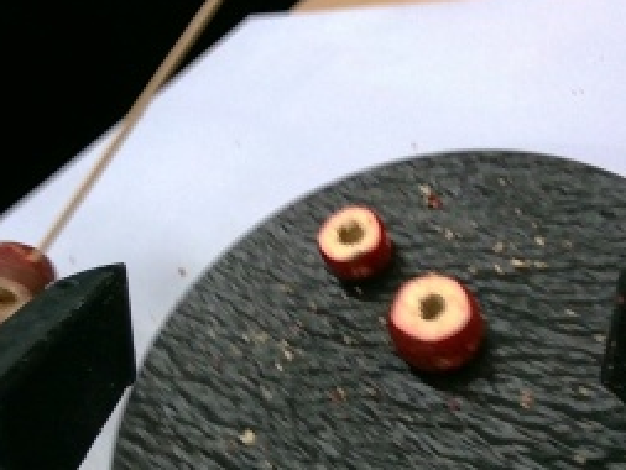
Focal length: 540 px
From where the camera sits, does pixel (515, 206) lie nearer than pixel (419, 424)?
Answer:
no
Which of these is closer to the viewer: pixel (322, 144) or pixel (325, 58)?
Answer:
pixel (322, 144)
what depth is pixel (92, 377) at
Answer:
about 0.079 m
